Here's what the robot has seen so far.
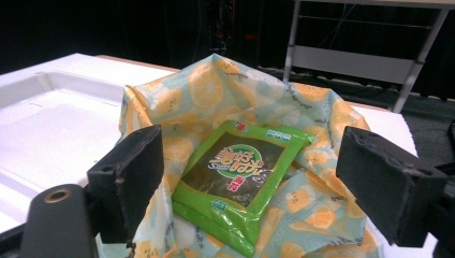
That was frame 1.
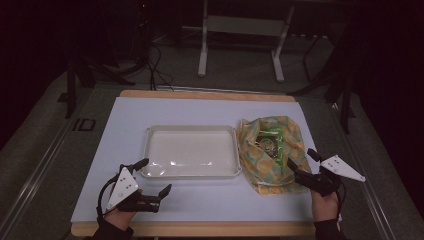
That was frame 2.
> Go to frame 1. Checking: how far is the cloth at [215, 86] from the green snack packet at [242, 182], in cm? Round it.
approximately 10cm
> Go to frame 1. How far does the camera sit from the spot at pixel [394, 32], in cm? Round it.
approximately 150cm
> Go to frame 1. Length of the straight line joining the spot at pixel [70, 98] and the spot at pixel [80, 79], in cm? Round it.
approximately 4cm
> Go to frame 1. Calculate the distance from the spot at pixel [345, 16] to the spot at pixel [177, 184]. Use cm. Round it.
approximately 177cm
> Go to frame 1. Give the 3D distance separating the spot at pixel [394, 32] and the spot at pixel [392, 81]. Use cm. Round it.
approximately 31cm
